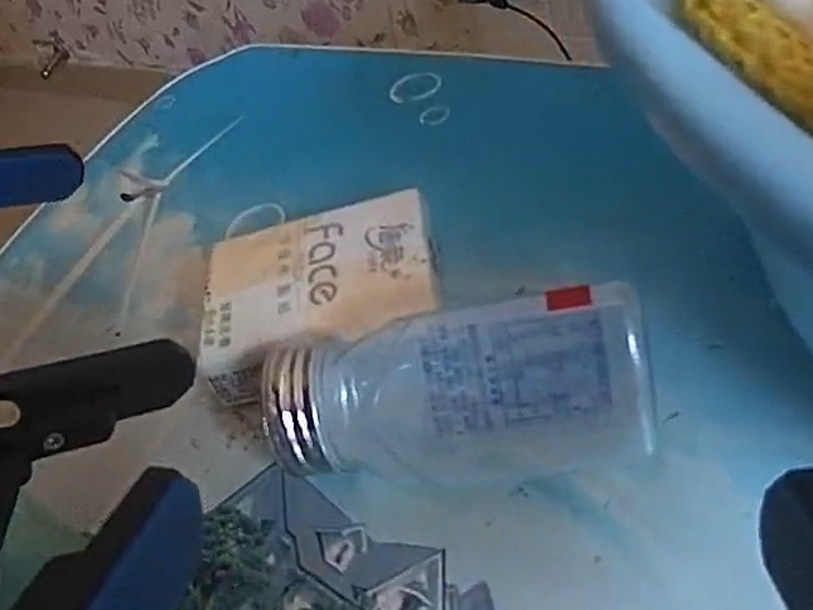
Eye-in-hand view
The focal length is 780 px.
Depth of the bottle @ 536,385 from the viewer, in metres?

0.148

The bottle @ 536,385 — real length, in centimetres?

7.9

